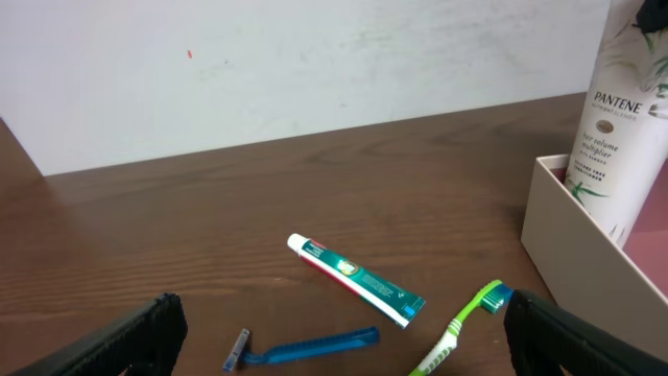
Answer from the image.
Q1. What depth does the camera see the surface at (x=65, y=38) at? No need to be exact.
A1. 51 cm

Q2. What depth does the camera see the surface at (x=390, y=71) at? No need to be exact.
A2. 56 cm

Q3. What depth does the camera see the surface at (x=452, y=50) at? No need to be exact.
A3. 55 cm

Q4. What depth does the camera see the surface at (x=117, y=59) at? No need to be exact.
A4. 53 cm

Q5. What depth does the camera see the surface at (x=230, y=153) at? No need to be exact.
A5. 60 cm

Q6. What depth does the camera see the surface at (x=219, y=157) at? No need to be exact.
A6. 59 cm

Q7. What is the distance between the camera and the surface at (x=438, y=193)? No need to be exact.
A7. 41 cm

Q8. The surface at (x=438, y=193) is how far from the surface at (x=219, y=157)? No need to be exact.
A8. 38 cm

